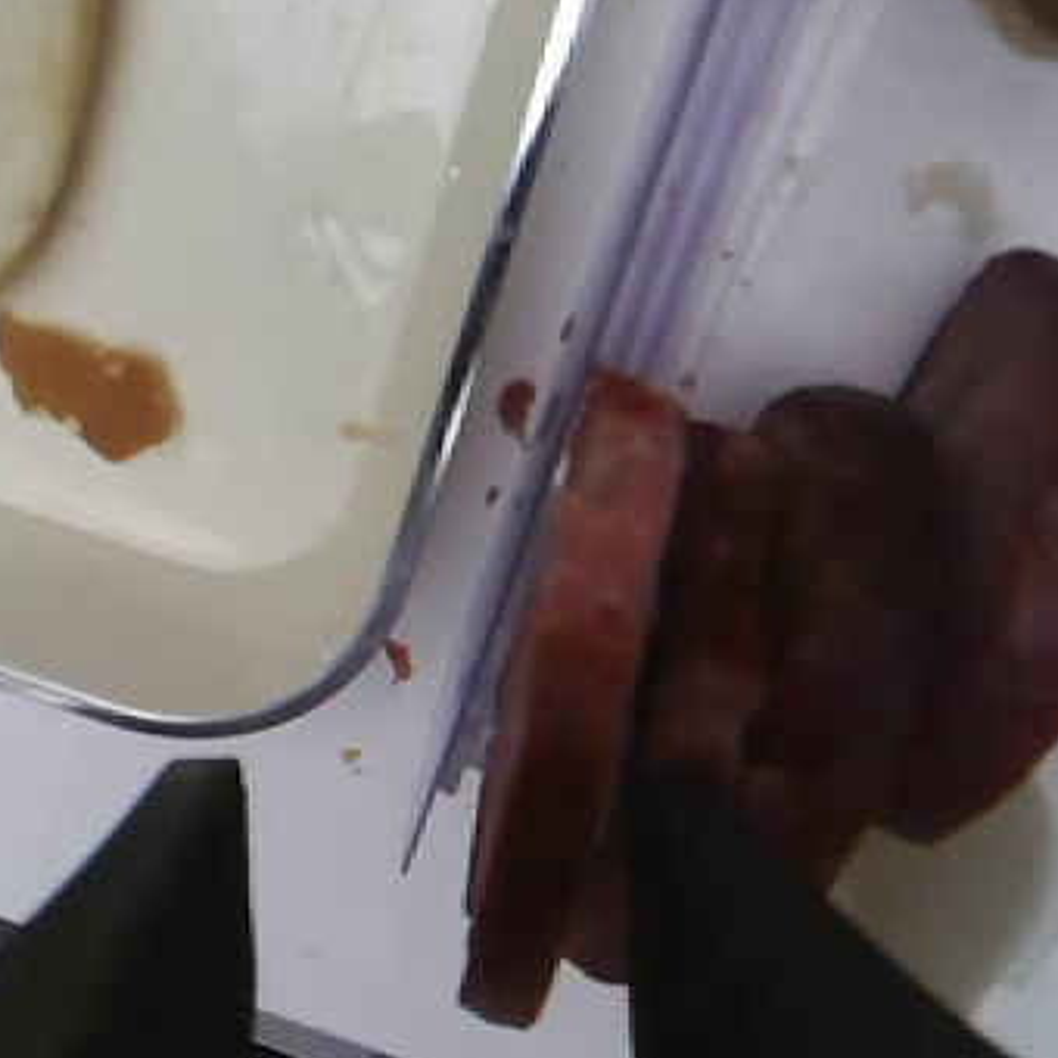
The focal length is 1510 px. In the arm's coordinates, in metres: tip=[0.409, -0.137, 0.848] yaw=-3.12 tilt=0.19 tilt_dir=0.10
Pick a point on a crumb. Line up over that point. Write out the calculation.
Crumb: pixel (514, 402)
Spot straight below the gripper: (460, 821)
Gap right in the picture ≈ -0.006 m, after correcting for the viewing angle (in raw pixels, the point is right of the landing spot)
Gap up in the picture ≈ 0.010 m
Picture right, in the arm's axes = (cos(yaw), sin(yaw)) = (cos(-3.12), sin(-3.12)) = (-1.000, -0.022)
Picture up, in the arm's axes = (-sin(yaw), cos(yaw)) = (0.022, -1.000)
Move = gap right * picture right + gap up * picture up = -0.006 * (-1.000, -0.022) + 0.010 * (0.022, -1.000) = (0.006, -0.010) m
Target = tip + move = (0.409, -0.137) + (0.006, -0.010) = (0.415, -0.147) m
Length of the move = sqrt(0.006^2 + (-0.010)^2) = 0.012 m
Lined up to begin with (within 0.02 m)? 0.012 < 0.02, so yes
